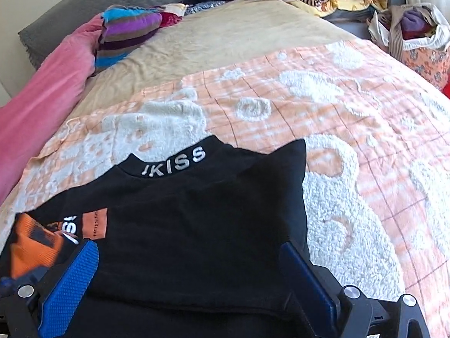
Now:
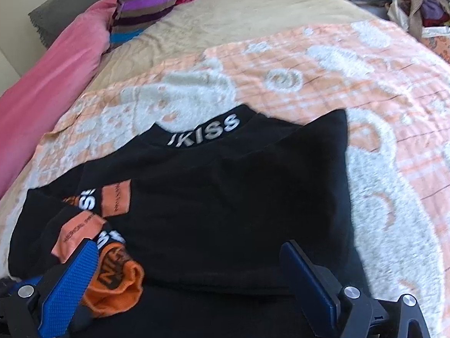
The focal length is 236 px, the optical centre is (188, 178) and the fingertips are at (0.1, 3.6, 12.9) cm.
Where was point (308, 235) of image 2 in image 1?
[266, 260]
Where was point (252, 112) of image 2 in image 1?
[219, 143]
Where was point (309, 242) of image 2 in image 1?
[267, 266]
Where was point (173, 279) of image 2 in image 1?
[147, 298]
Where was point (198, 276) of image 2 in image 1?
[167, 296]
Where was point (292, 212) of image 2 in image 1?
[249, 238]
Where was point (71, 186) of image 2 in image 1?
[55, 212]
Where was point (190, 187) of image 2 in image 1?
[159, 215]
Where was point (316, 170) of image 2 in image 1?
[271, 200]
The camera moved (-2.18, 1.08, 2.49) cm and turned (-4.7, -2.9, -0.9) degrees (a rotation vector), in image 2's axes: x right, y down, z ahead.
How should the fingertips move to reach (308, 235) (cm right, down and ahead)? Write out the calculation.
Match in image 1: (266, 260)
Lens distortion: too large to triangulate
Depth by eye ~ 16.3 cm
Right of the camera ~ 9.4 cm
Down from the camera ~ 4.5 cm
From the fingertips = (right, down, depth) - fingertips = (9.4, 4.5, 16.3) - (0.1, 3.6, 12.9) = (9.3, 0.9, 3.4) cm
Between the fingers? no
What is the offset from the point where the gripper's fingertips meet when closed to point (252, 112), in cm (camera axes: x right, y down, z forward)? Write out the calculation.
Match in image 1: (219, 143)
Lens distortion: too large to triangulate
Depth by eye ~ 27.3 cm
Right of the camera ~ 7.7 cm
Down from the camera ~ -8.0 cm
From the fingertips = (right, down, depth) - fingertips = (7.7, -8.0, 27.3) - (0.1, 3.6, 12.9) = (7.6, -11.6, 14.4) cm
Between the fingers? no
